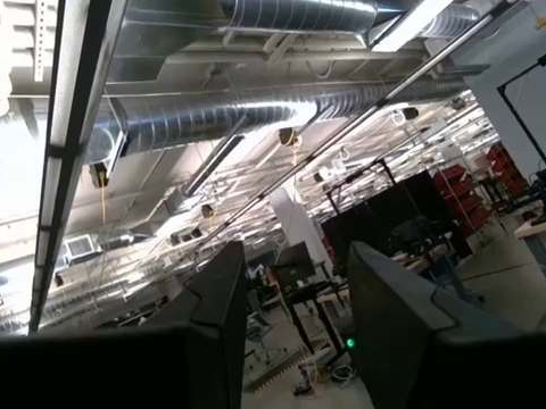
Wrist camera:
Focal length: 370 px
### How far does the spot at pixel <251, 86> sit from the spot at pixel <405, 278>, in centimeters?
approx 358.0 centimeters

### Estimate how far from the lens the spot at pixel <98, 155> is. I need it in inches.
About 93.3 inches from the camera.

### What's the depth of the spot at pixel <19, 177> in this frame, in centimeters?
The camera is 203.3 centimeters from the spot at pixel <19, 177>.

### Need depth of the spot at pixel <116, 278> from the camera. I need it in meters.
4.553 meters.

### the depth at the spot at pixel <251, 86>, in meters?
Roughly 3.469 meters from the viewpoint.

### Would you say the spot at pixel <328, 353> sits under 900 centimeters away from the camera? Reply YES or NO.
YES

